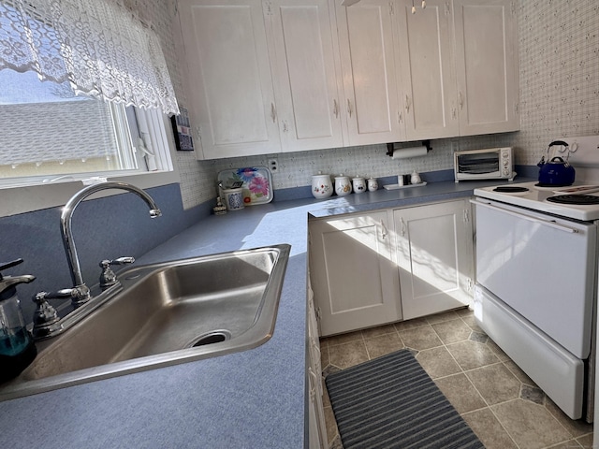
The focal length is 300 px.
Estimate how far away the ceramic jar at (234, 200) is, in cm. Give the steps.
Edge pixels: (233, 188), (233, 210)
Actual size ≈ 16.7 cm
Size in pixels = 210 - 188 = 22 px
Depth = focal length × actual size / size in pixels = 300 × 16.7 / 22 = 227.7 cm
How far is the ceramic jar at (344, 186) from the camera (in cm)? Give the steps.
Edge pixels: (342, 174), (342, 196)
Actual size ≈ 17.1 cm
Size in pixels = 196 - 174 = 22 px
Depth = focal length × actual size / size in pixels = 300 × 17.1 / 22 = 233.2 cm
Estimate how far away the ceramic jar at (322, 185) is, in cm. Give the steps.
Edge pixels: (321, 172), (321, 199)
Actual size ≈ 20.3 cm
Size in pixels = 199 - 172 = 27 px
Depth = focal length × actual size / size in pixels = 300 × 20.3 / 27 = 225.6 cm
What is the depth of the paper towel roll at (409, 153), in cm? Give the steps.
Edge pixels: (391, 157), (428, 152)
Actual size ≈ 28.6 cm
Size in pixels = √((428 - 391)² + (157 - 152)²) = 37 px
Depth = focal length × actual size / size in pixels = 300 × 28.6 / 37 = 231.9 cm
